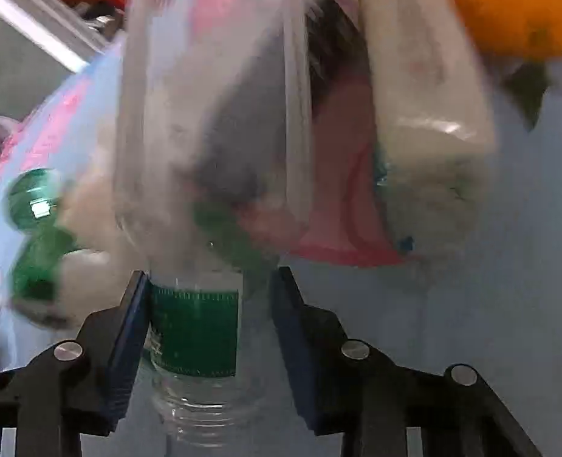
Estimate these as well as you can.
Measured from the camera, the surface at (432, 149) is 3.1 in away.
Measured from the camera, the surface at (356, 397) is 2.8 in away.
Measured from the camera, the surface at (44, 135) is 17.7 in away.
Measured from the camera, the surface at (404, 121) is 3.2 in away.
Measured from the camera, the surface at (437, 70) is 3.1 in away.
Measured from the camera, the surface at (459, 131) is 2.9 in away.
